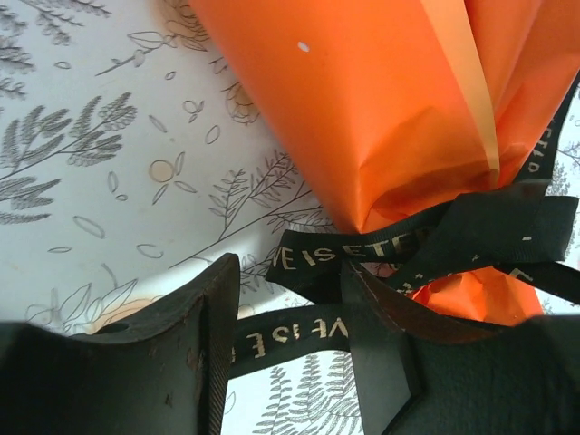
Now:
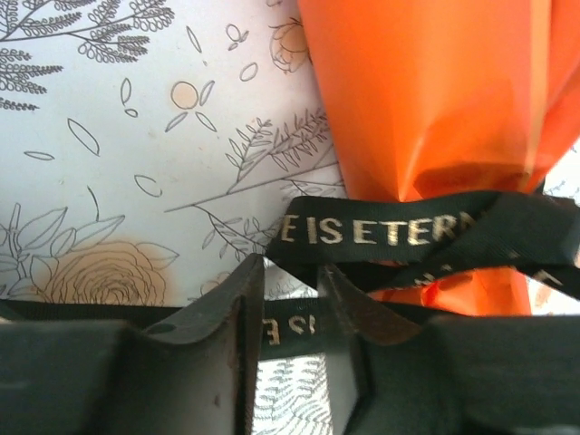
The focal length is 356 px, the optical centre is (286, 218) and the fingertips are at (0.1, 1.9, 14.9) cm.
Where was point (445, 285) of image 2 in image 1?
[435, 288]
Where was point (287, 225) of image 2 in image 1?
[285, 257]
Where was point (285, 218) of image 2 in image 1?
[280, 250]
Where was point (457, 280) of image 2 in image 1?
[447, 282]
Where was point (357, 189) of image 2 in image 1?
[333, 213]
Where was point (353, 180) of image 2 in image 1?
[328, 206]
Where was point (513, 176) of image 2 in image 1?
[480, 175]
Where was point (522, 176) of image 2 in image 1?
[489, 173]
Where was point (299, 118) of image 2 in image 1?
[269, 160]
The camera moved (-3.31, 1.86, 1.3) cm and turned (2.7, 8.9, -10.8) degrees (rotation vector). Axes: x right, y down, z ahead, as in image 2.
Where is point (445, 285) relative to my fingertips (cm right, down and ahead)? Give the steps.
Same point in image 1: (435, 288)
Lens distortion: small
With the camera's turn undone = (435, 288) rotated by (-2.7, -8.9, 10.8) degrees = (359, 323)
Disparity in x = 359 - 445 = -86 px
Pixels from centre = 359 - 286 = 73 px
Depth = (focal length * move right - pixels from centre * move ahead) / disparity = (356 * (-3.31) - 73 * 1.3) / (-86) = (-1178.36 - 94.9) / (-86) = -1273.26 / (-86) = 14.8 cm
Right of the camera = (x - centre x) * depth / focal length = (445 - 286) * 14.8 / 356 = 6.6 cm
Down from the camera = (y - centre y) * depth / focal length = (285 - 218) * 14.8 / 356 = 2.8 cm
From the fingertips = (right, down, depth) - fingertips = (6.6, 2.8, 14.8) - (0.1, 1.9, 14.9) = (6.5, 0.9, -0.1) cm
Would the fingertips close on that exact spot? no
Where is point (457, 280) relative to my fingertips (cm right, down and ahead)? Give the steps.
Same point in image 1: (447, 282)
Lens distortion: small
With the camera's turn undone = (447, 282) rotated by (-2.7, -8.9, 10.8) degrees = (371, 318)
Disparity in x = 371 - 457 = -86 px
Pixels from centre = 371 - 286 = 85 px
Depth = (focal length * move right - pixels from centre * move ahead) / disparity = (356 * (-3.31) - 85 * 1.3) / (-86) = (-1178.36 - 110.5) / (-86) = -1288.86 / (-86) = 15.0 cm
Right of the camera = (x - centre x) * depth / focal length = (457 - 286) * 15.0 / 356 = 7.2 cm
Down from the camera = (y - centre y) * depth / focal length = (280 - 218) * 15.0 / 356 = 2.6 cm
From the fingertips = (right, down, depth) - fingertips = (7.2, 2.6, 15.0) - (0.1, 1.9, 14.9) = (7.1, 0.7, 0.1) cm
Would the fingertips close on that exact spot? no
